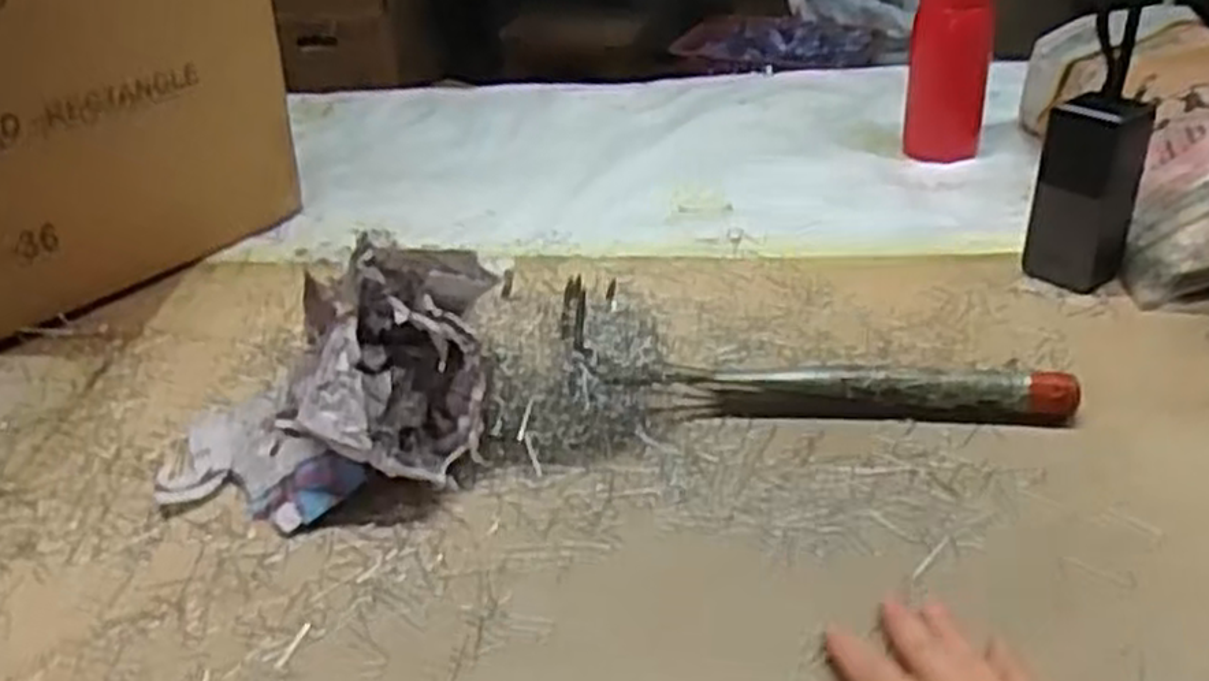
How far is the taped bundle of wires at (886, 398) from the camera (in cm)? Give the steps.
Edge pixels: (638, 381), (1079, 393)
True size ≈ 26.4 cm
Apparent size = √((1079 − 638)² + (393 − 381)²) = 441 px
Focal length ≈ 1030 px
Depth = focal length × true size ÷ apparent size = 1030 × 26.4 ÷ 441 = 61.7 cm
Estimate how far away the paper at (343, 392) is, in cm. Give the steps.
Edge pixels: (474, 253), (261, 520)
True size ≈ 18.8 cm
Apparent size = √((474 − 261)² + (520 − 253)²) = 342 px
Depth = focal length × true size ÷ apparent size = 1030 × 18.8 ÷ 342 = 56.6 cm
